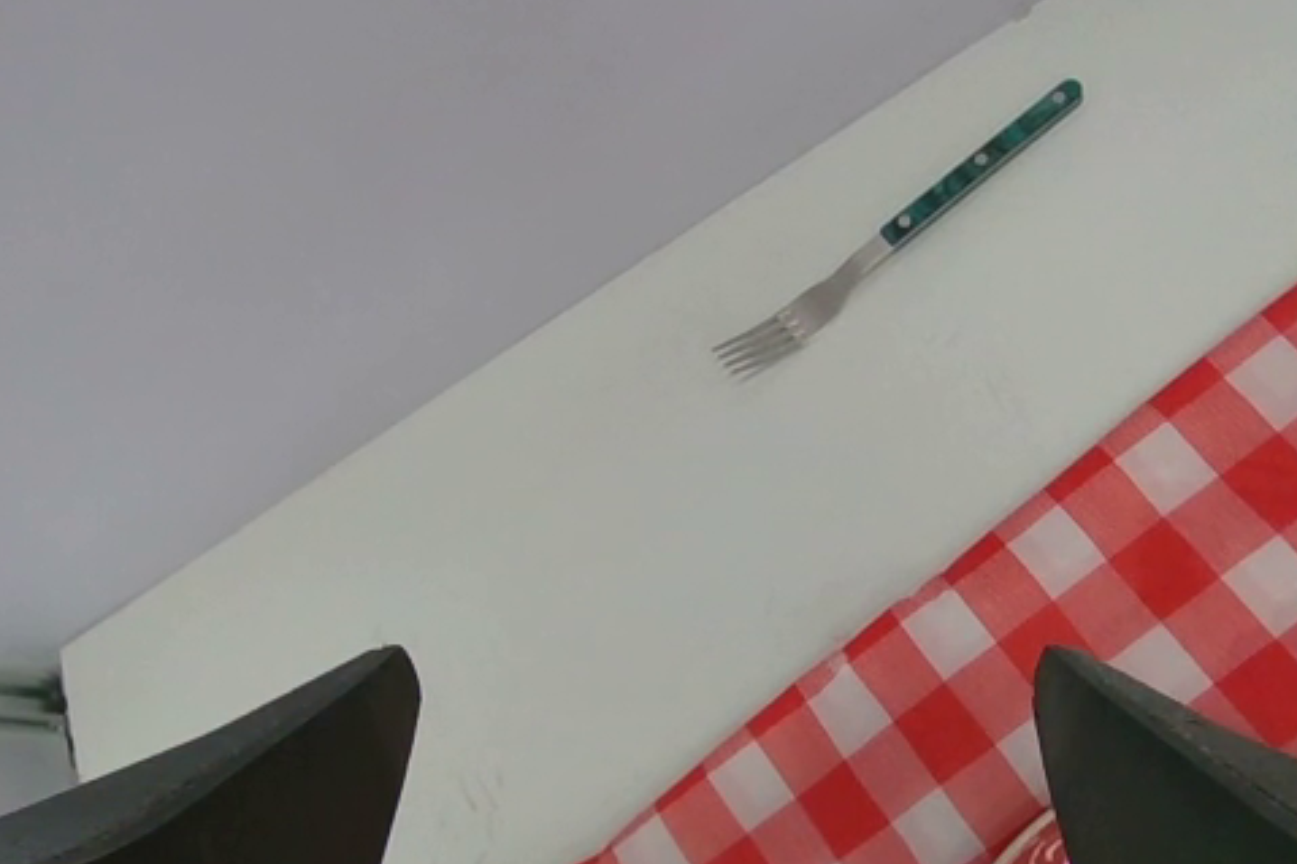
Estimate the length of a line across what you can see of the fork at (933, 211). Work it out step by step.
Actual size ≈ 21.3 cm
Edge pixels: (729, 369), (1081, 99)
Size in the image = √((1081 - 729)² + (369 - 99)²) = 444 px
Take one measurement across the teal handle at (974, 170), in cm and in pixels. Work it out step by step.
Actual size ≈ 11.5 cm
Edge pixels: (887, 239), (1080, 86)
Size in the image = √((1080 - 887)² + (239 - 86)²) = 246 px
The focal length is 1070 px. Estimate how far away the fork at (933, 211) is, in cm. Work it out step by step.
Depth = focal length · actual size / size in the image = 1070 · 21.3 / 444 = 51.3 cm
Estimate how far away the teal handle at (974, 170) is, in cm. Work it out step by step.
Depth = focal length · actual size / size in the image = 1070 · 11.5 / 246 = 50.0 cm
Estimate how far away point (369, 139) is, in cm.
44.8
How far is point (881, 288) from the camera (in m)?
0.53
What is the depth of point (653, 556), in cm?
53.7
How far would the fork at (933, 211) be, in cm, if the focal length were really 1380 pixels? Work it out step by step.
Depth = focal length · actual size / size in the image = 1380 · 21.3 / 444 = 66.2 cm
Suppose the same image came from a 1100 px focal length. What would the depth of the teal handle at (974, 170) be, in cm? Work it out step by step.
Depth = focal length · actual size / size in the image = 1100 · 11.5 / 246 = 51.4 cm
